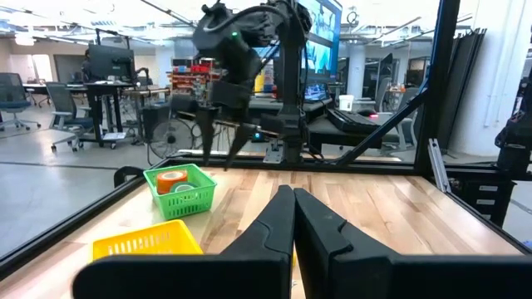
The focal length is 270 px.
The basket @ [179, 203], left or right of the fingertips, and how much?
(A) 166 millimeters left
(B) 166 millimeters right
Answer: A
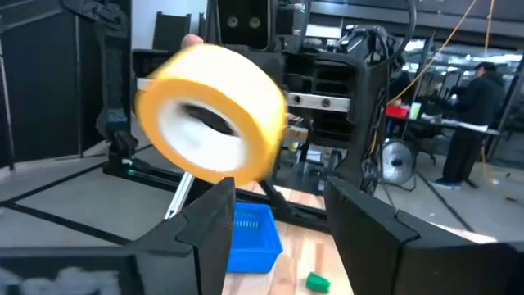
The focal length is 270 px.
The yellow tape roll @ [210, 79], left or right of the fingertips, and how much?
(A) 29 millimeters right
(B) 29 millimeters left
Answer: B
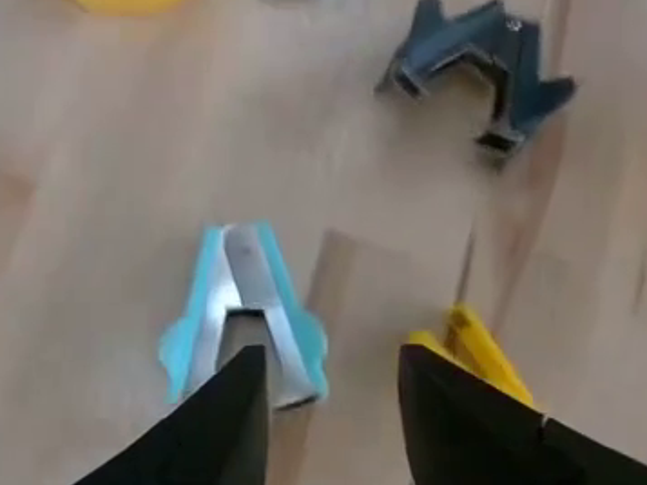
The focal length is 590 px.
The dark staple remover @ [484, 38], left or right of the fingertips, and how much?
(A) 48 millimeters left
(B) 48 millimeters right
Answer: B
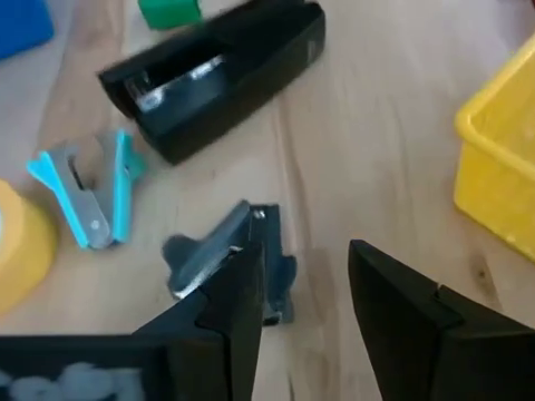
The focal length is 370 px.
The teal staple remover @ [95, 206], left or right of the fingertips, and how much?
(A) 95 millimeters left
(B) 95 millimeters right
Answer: A
